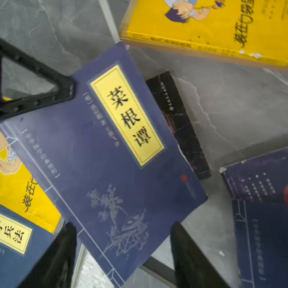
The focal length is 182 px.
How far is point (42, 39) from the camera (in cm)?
38.8
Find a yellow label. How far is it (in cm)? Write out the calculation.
Pixel: (127, 116)
Endpoints: (103, 73), (154, 156)
Span in pixels = √((154 − 103)² + (156 − 73)²) = 97 px
Real span ≈ 9.0 cm
Depth = focal length × real span / span in pixels = 182 × 9.0 / 97 = 16.9 cm
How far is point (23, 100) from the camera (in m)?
0.14
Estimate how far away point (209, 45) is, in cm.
23.7
